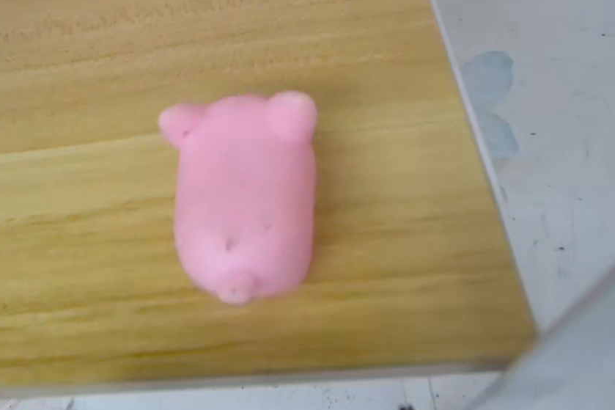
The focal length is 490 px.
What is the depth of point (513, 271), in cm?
10.2
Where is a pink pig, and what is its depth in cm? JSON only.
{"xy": [244, 204], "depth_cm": 9.3}
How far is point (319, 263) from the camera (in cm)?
11.0
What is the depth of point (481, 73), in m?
0.327
